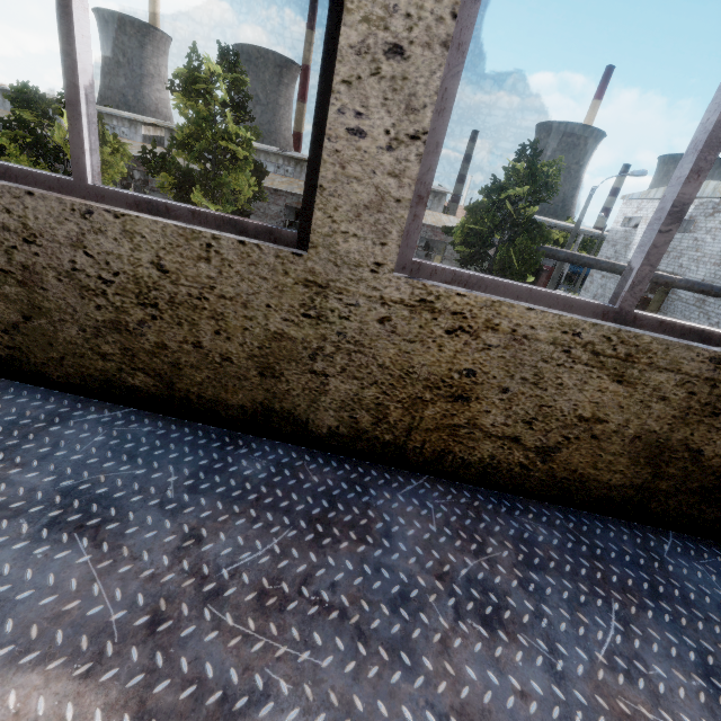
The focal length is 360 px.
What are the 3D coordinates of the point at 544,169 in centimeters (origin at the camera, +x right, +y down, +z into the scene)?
(819, -849, 1603)

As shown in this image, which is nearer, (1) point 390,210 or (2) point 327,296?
(1) point 390,210

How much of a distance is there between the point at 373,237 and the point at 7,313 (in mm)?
1682

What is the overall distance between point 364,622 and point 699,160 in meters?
1.90

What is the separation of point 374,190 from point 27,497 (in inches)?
63.7

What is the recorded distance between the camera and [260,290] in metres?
1.49

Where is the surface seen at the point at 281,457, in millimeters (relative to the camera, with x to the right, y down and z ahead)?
(-371, 455, 1684)

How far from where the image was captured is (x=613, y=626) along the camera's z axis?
1272 mm

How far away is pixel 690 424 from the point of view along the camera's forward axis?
157 cm

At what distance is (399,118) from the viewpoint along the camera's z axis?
1.21m

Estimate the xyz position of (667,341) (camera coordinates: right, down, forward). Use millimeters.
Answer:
(1220, -74, 1433)

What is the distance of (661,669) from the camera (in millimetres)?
1173

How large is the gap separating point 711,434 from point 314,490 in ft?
5.73

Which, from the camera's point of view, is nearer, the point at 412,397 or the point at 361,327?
the point at 361,327

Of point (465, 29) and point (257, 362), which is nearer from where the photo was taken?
point (465, 29)

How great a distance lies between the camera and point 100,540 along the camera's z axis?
3.82 ft

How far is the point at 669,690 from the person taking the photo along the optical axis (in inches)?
44.1

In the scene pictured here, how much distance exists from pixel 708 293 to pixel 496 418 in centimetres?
2421

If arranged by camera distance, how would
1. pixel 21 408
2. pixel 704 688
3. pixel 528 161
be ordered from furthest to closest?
pixel 528 161
pixel 21 408
pixel 704 688

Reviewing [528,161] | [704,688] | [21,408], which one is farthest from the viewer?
[528,161]

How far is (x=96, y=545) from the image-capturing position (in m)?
1.15

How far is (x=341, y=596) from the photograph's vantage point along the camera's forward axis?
3.83 feet

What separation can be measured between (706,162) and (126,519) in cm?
236
